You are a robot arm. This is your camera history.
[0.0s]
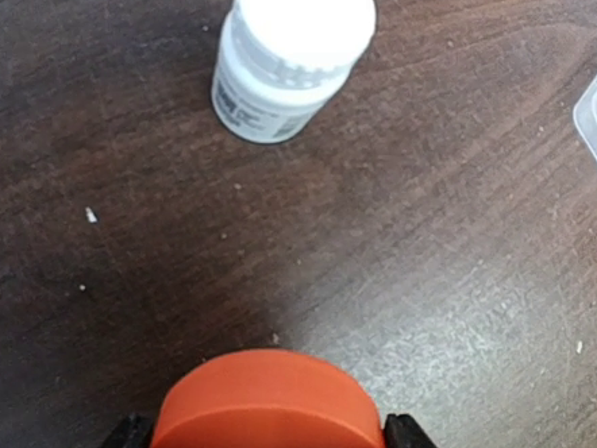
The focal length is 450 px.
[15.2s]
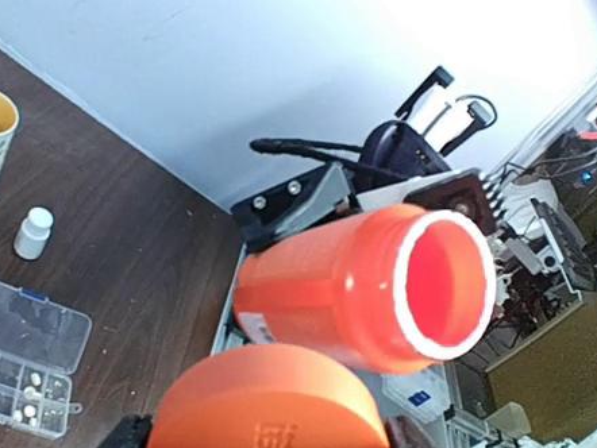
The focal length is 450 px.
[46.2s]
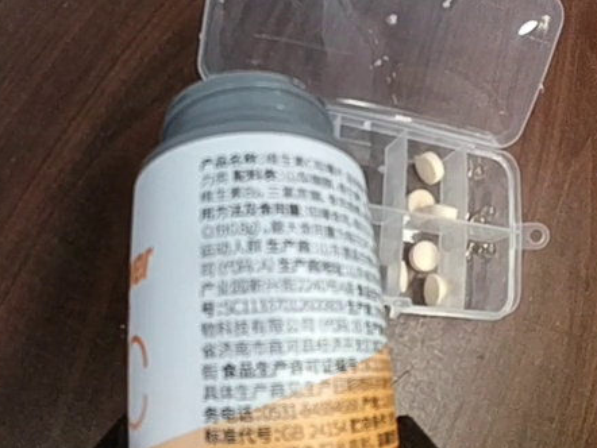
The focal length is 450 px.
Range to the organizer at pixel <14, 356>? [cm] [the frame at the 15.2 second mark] The organizer at pixel <14, 356> is at a depth of 36.2 cm.
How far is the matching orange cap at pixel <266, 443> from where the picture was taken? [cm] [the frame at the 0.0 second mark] Relative to the camera, the matching orange cap at pixel <266, 443> sits at a depth of 7.6 cm.
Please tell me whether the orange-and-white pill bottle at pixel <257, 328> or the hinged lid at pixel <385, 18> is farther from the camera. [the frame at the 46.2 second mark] Of the orange-and-white pill bottle at pixel <257, 328> and the hinged lid at pixel <385, 18>, the more remote from the camera is the hinged lid.
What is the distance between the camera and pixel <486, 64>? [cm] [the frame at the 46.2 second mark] The camera is separated from pixel <486, 64> by 15.1 cm.
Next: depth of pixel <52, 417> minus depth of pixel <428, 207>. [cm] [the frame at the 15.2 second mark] Pixel <52, 417> sits deeper in the scene than pixel <428, 207>, by 11.9 cm.
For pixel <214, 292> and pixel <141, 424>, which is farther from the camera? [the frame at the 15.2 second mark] Between pixel <214, 292> and pixel <141, 424>, the greater distance from the camera belongs to pixel <214, 292>.
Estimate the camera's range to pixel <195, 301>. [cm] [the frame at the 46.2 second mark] Relative to the camera, pixel <195, 301> sits at a depth of 6.9 cm.
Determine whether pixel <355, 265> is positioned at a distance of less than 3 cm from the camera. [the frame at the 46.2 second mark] no
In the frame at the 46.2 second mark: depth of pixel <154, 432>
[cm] Measured from the camera, pixel <154, 432> is 6.5 cm away.
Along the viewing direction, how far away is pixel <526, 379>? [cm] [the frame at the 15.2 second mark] Relative to the camera, pixel <526, 379> sits at a depth of 265.2 cm.
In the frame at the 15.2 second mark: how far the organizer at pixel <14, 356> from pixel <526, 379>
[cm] The Euclidean distance from the organizer at pixel <14, 356> to pixel <526, 379> measures 303.9 cm.
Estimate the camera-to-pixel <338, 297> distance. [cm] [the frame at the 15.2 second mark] Along the camera's viewing axis, pixel <338, 297> is 13.2 cm out.
